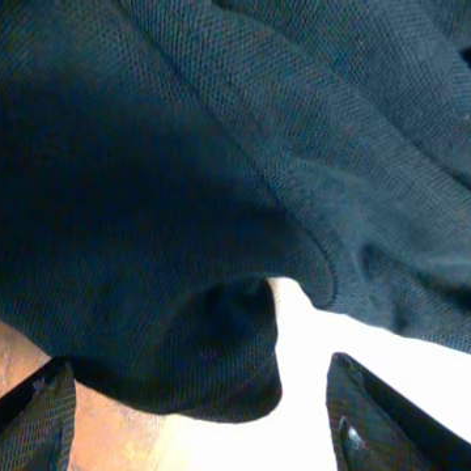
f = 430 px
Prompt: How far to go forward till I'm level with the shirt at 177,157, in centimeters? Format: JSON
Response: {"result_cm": 1.9}

